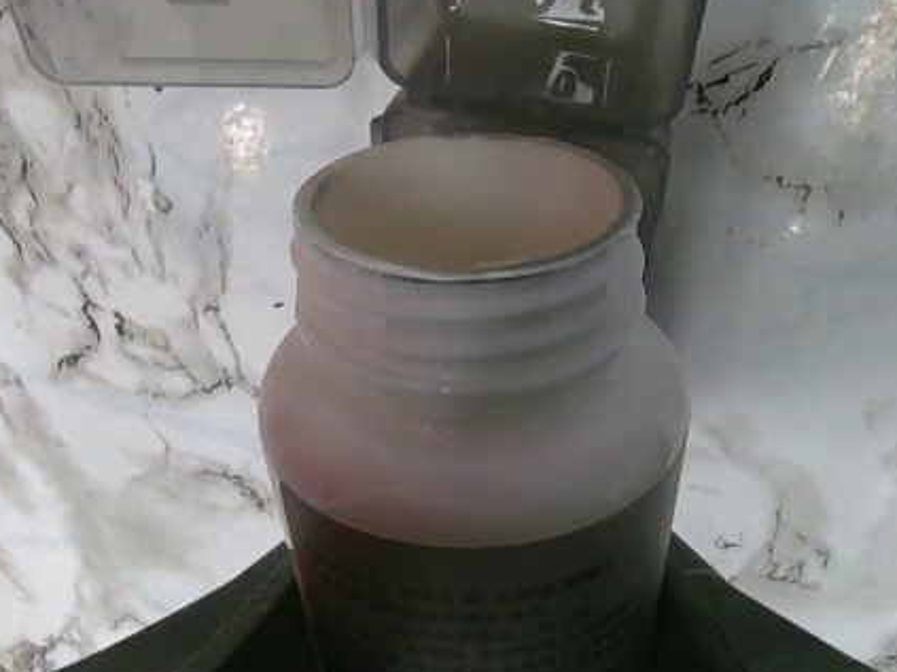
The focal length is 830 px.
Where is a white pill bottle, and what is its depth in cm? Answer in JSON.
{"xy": [471, 408], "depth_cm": 7.8}
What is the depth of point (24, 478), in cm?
22.6
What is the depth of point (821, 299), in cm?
14.2
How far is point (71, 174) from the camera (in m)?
0.150
